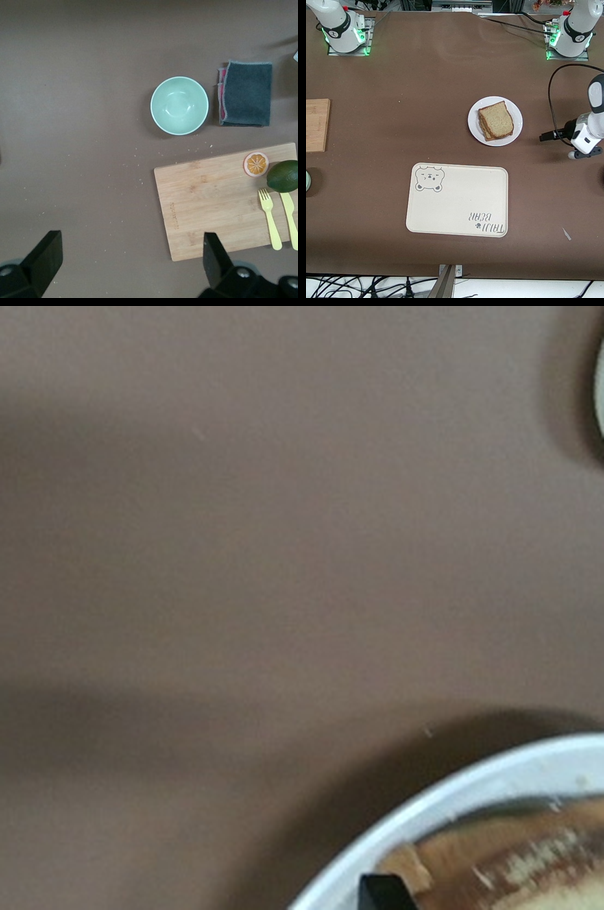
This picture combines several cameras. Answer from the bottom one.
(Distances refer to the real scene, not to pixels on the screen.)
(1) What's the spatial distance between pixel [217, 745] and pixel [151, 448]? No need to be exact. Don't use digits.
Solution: four inches
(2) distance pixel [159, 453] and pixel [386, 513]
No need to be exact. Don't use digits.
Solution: three inches
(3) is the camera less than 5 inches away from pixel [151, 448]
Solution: no
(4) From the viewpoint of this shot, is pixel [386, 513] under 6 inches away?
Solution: no
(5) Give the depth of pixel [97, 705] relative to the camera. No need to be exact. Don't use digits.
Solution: nine inches
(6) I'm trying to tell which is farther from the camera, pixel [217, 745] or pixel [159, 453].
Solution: pixel [217, 745]
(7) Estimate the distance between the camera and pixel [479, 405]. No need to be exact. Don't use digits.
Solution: ten inches
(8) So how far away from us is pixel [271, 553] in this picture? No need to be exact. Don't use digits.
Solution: ten inches
